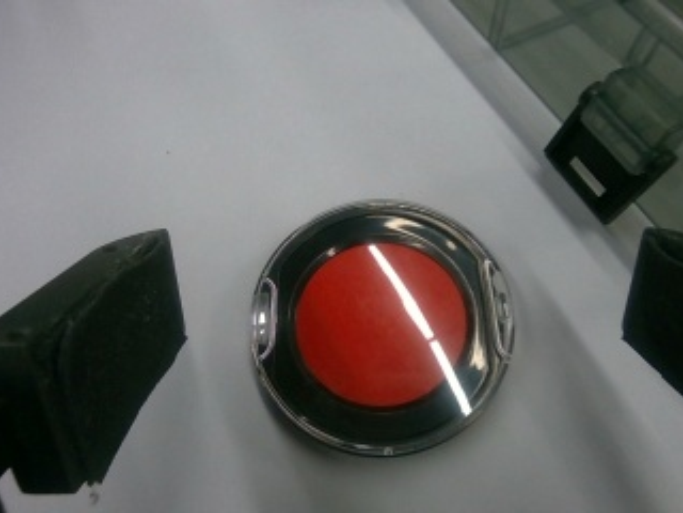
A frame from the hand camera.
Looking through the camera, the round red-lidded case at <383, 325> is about 11.0 cm away.
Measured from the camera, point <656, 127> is 9.7 cm away.
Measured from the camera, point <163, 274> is 8.3 cm away.
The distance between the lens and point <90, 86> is 16.3 cm.
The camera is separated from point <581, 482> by 9.7 cm.
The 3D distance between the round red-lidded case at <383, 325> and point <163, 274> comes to 5.1 cm.
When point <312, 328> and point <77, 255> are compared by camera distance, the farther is point <77, 255>.
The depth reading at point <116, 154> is 14.8 cm.
